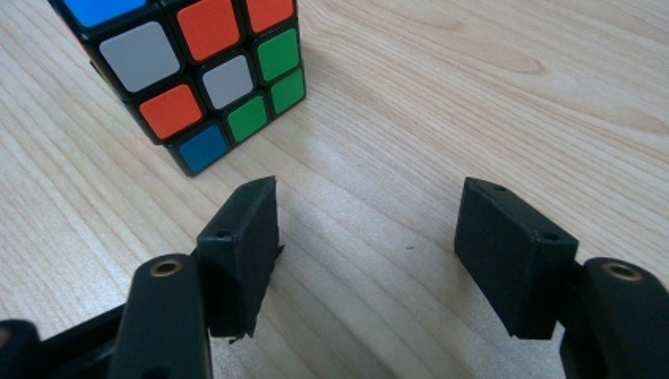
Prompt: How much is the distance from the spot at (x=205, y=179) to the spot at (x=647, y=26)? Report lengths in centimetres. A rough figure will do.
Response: Approx. 21 centimetres

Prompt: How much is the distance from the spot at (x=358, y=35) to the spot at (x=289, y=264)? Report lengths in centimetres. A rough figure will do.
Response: Approx. 11 centimetres

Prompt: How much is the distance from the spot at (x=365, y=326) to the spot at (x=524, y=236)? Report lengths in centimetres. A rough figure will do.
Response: Approx. 5 centimetres

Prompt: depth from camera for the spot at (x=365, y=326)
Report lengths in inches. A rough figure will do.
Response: Approx. 4 inches

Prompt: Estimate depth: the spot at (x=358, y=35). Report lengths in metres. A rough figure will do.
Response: Approx. 0.16 metres

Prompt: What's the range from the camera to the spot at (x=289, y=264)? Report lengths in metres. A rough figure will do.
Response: Approx. 0.10 metres

